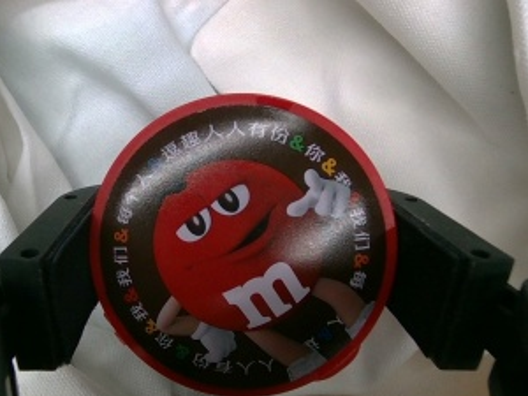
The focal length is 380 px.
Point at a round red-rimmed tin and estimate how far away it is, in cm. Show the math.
Pixel: (243, 247)
Edge pixels: (90, 245), (395, 245)
Apparent size = 395 − 90 = 305 px
True size ≈ 5.6 cm
Distance from the camera = focal length × true size ÷ apparent size = 380 × 5.6 ÷ 305 = 7.0 cm
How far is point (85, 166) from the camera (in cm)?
16.3
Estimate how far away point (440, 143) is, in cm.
13.7
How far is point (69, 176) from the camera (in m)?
0.161
